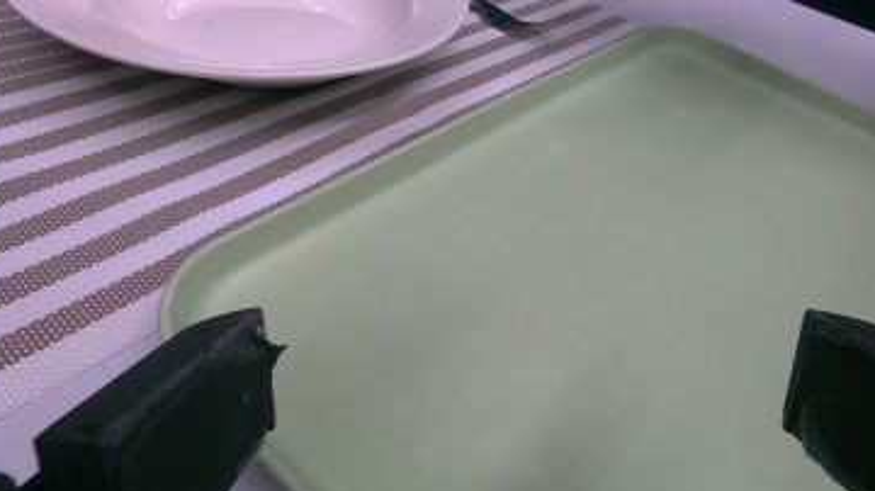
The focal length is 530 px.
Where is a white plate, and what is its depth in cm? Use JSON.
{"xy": [236, 42], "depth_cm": 26.9}
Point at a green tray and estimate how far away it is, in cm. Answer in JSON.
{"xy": [535, 292], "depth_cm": 19.9}
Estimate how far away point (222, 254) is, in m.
0.17
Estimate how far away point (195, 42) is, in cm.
26.3
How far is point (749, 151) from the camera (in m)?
0.29
